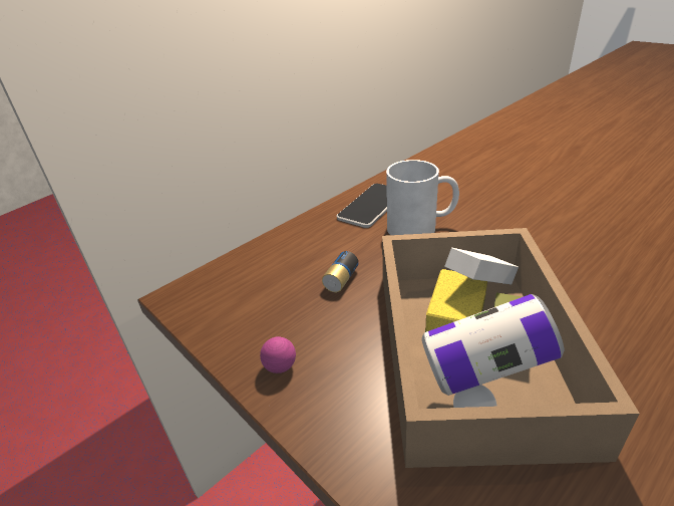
Is the sponge @ (454, 299) out past 30 in from the camera?
Answer: no
How far is the battery @ (340, 271) from the block @ (480, 266) (inches)? Tell me briefly.
Answer: It's about 8.0 in.
Depth estimate for the battery @ (340, 271), please. [inches] Tell me briefly.
Answer: It's about 26.4 in away.
What's the range from the camera to pixel (553, 314) (inches)? Tell me briefly.
Answer: It's 21.4 in away.
Which sits closer to the camera, the block @ (480, 266) or the can @ (492, 344), in this frame? Tell me briefly.
Answer: The can is nearer the lens.
Would you say pixel (636, 392) lies more than 40 in from where the camera is?
Answer: no
Tell me how far into the scene pixel (476, 39) sits, measured from the camera. [inches] Tell me briefly.
Answer: The camera is 56.0 in from pixel (476, 39).
How far is the can @ (492, 344) from the sponge @ (454, 299) (inches)? Tell me briefly.
Answer: roughly 6.0 in
